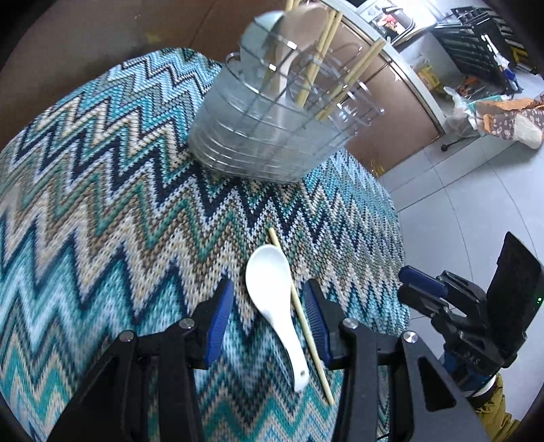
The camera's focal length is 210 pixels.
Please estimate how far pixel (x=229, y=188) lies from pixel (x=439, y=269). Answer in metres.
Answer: about 0.897 m
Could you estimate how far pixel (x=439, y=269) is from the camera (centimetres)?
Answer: about 64.5 cm
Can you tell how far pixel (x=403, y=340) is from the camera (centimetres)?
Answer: about 6.1 cm
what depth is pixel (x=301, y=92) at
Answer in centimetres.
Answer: about 11.7 cm
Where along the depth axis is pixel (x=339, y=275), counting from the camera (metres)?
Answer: about 0.229 m
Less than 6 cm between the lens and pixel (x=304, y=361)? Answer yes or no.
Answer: no
